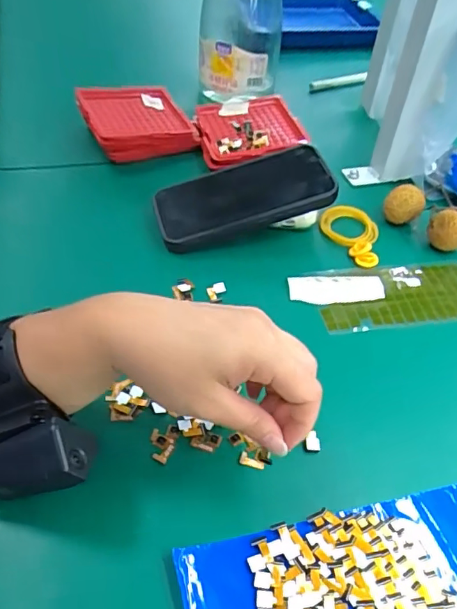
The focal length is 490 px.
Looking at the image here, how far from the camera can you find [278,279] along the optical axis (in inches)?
17.31

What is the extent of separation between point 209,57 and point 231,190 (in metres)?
0.244

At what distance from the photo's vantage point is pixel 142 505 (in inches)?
10.92

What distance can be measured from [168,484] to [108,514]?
0.040 meters

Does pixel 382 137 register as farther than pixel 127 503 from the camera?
Yes

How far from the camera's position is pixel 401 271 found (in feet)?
1.502

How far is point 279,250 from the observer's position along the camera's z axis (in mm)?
467

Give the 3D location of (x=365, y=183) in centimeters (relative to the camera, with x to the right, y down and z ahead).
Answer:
(14.7, -12.0, 56.9)

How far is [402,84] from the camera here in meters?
0.507

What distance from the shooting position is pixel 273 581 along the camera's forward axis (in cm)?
24.7

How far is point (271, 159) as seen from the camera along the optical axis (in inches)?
19.80

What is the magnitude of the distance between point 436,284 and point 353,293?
8.27 inches

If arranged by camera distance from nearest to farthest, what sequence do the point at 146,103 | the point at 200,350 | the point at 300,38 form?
the point at 200,350 < the point at 146,103 < the point at 300,38

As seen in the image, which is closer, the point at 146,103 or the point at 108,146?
the point at 108,146

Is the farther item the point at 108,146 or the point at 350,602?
the point at 108,146

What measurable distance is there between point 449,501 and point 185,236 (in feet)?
0.968

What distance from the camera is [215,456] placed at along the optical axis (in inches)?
12.12

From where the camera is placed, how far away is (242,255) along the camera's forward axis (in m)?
0.458

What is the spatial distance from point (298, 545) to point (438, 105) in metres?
0.432

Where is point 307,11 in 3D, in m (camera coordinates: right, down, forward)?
(0.132, -0.464, 0.944)

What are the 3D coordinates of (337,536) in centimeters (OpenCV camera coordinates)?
(6.5, 13.8, 26.9)

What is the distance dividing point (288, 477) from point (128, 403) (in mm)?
118

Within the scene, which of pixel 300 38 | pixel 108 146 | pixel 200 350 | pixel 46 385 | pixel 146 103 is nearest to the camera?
pixel 200 350
